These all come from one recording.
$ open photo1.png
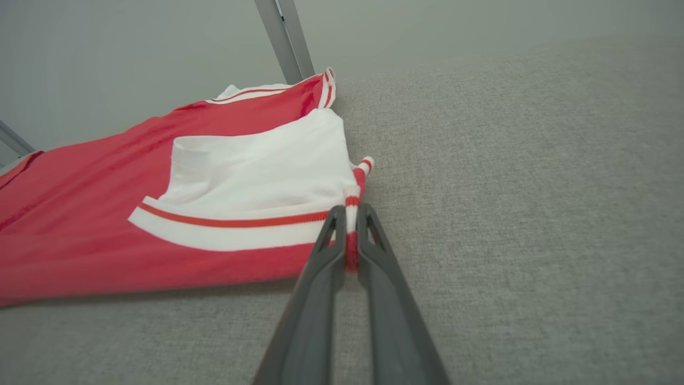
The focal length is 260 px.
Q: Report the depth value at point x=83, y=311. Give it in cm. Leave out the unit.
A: 14.5
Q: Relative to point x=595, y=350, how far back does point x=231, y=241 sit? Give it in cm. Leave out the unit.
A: 4.1
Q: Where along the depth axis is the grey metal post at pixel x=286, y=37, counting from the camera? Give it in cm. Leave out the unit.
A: 55.4
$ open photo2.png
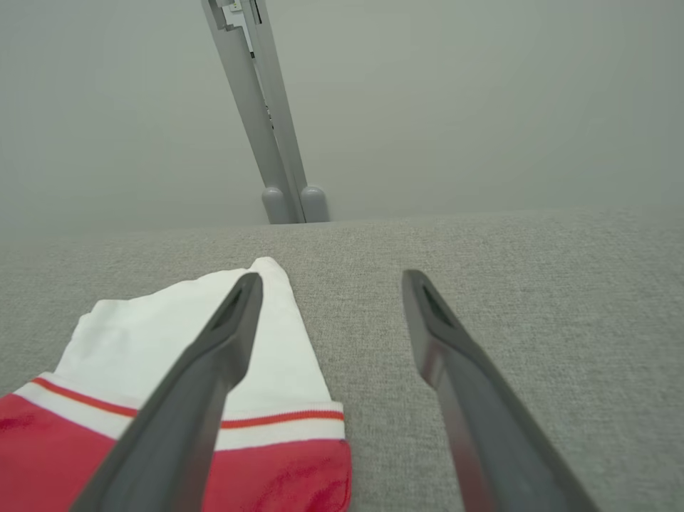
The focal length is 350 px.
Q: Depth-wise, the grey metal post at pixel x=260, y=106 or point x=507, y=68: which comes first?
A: point x=507, y=68
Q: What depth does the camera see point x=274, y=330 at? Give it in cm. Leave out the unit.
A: 18.6
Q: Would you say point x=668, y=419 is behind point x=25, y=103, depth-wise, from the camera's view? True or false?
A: false
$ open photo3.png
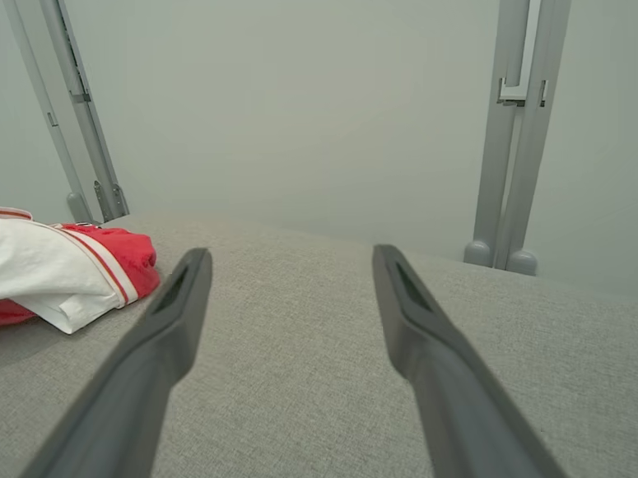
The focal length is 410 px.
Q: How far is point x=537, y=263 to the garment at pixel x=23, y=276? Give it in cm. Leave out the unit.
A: 68.9
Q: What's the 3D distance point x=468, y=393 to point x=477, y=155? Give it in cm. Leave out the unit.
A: 63.7
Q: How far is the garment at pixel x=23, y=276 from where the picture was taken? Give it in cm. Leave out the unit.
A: 31.7
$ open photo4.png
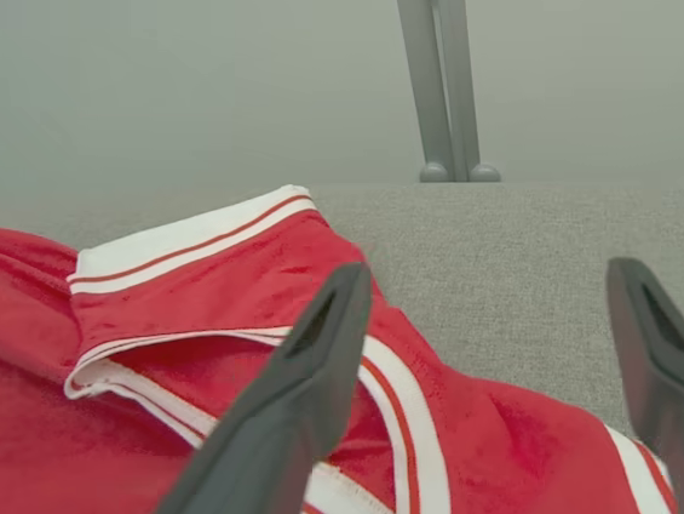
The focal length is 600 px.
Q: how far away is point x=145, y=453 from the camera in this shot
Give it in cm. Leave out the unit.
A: 28.7
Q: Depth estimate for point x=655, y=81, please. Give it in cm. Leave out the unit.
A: 60.6
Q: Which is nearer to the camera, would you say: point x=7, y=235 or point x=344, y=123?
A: point x=7, y=235
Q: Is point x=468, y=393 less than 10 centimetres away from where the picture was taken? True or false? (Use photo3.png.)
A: true
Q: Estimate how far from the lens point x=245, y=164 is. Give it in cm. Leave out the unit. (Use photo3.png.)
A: 88.0
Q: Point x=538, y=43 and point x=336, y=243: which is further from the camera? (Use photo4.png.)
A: point x=538, y=43
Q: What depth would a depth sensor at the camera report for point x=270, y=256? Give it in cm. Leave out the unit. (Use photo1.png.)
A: 12.0
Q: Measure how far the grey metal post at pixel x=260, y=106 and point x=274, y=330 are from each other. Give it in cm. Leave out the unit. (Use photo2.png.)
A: 39.5
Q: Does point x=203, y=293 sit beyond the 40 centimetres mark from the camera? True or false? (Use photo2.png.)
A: false
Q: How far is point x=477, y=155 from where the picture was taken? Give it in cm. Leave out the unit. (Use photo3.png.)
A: 64.9
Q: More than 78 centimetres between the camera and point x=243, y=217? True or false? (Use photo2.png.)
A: false
